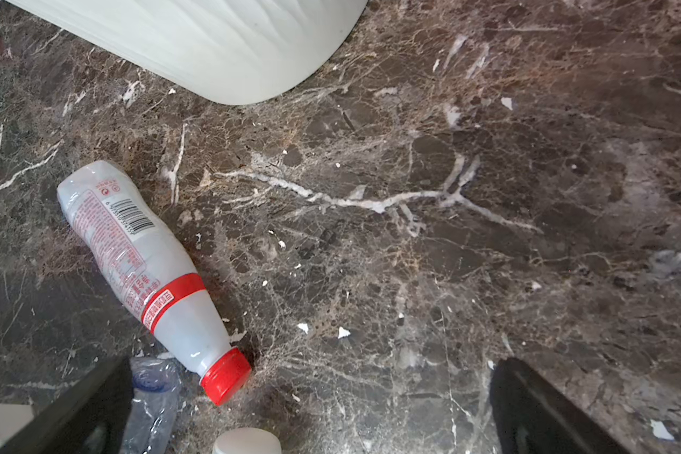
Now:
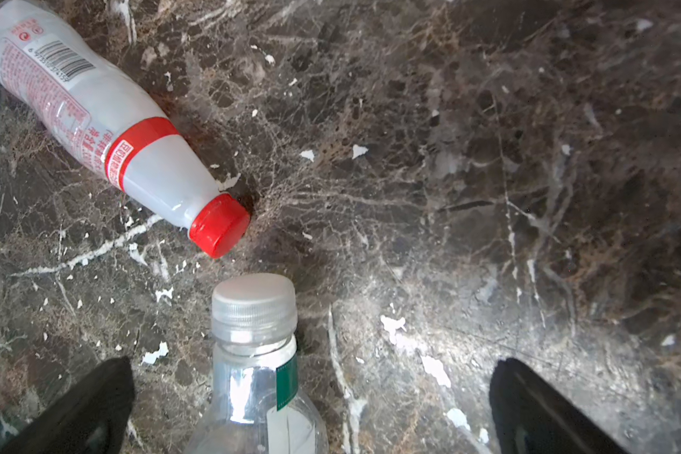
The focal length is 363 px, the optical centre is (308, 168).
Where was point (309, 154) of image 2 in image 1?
[304, 326]
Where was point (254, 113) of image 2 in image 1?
[264, 283]
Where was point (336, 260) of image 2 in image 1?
[318, 424]
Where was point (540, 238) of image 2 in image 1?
[474, 433]
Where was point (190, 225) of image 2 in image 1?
[204, 372]
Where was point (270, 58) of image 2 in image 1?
[282, 244]
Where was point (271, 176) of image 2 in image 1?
[271, 339]
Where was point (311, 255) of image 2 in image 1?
[297, 416]
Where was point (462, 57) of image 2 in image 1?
[421, 278]
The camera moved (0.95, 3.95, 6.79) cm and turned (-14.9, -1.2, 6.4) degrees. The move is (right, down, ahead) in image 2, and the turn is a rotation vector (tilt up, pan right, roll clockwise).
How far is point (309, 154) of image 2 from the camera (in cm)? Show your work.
In image 1: (304, 326)
Lens distortion: small, but non-square pixels can throw off triangulation
Estimated depth ≈ 18.9 cm
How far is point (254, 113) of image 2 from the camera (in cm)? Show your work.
In image 1: (264, 283)
Lens distortion: small, but non-square pixels can throw off triangulation
Estimated depth ≈ 20.5 cm
